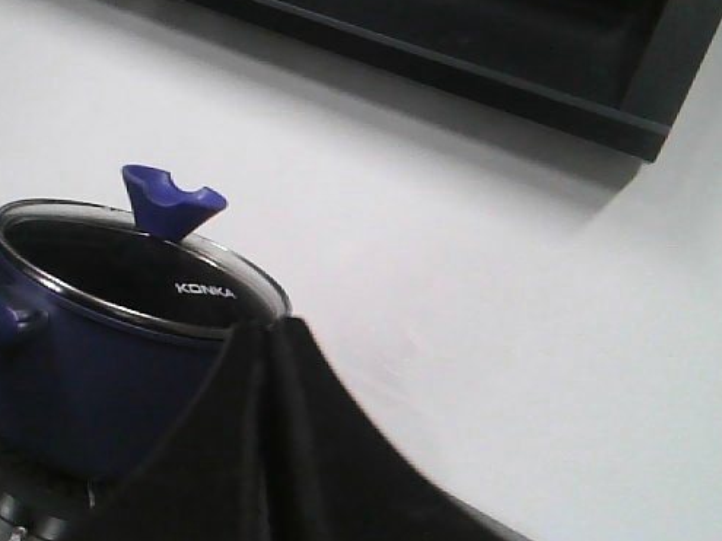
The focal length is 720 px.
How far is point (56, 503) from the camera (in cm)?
37.7
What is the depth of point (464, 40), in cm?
54.9
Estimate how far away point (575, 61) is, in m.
0.52
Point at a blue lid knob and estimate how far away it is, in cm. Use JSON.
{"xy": [168, 212], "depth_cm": 38.8}
